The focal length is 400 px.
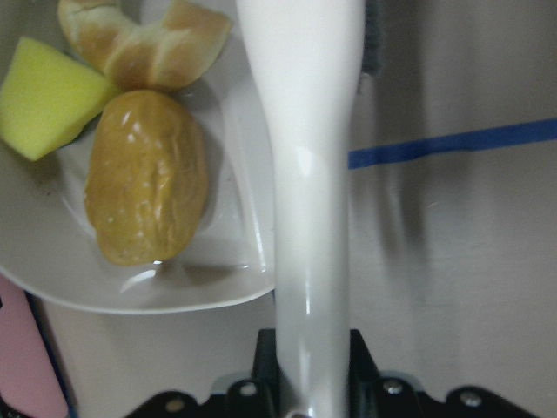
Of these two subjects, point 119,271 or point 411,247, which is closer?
point 411,247

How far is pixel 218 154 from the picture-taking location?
0.247 meters

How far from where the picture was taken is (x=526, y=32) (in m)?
0.175

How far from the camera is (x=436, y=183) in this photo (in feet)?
0.683

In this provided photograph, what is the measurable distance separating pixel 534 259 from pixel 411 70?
0.372 feet

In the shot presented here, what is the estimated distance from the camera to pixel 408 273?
0.749ft

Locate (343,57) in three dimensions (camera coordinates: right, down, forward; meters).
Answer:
(0.018, -0.044, 0.119)

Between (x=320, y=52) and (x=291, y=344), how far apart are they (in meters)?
0.088

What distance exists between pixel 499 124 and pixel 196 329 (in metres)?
0.233

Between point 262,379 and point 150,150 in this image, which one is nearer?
point 262,379

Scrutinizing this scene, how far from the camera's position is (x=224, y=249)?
26.3 centimetres

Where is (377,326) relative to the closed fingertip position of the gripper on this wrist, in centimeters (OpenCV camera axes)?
(4.7, 1.4, 8.5)

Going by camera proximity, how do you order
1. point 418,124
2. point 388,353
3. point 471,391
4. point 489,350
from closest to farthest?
point 471,391 → point 418,124 → point 489,350 → point 388,353

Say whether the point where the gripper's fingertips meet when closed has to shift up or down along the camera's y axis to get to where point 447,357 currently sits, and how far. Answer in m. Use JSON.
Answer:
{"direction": "down", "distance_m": 0.029}

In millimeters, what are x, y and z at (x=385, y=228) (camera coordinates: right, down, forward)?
(58, 11, 225)

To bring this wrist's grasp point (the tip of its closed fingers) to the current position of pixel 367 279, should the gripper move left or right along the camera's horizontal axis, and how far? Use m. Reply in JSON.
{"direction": "right", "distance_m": 0.040}

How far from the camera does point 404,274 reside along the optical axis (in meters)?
0.229

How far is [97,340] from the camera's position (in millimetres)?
336

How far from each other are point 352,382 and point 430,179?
0.119m

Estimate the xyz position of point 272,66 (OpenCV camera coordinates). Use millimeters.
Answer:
(-2, -43, 121)

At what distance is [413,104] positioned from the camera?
0.201m

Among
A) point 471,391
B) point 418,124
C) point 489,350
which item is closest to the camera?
point 471,391

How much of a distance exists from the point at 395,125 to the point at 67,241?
208 millimetres

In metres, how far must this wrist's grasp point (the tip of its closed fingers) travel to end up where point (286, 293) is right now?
0.047

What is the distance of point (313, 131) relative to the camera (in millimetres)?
120

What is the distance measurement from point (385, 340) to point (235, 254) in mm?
107

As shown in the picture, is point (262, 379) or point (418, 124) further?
point (418, 124)
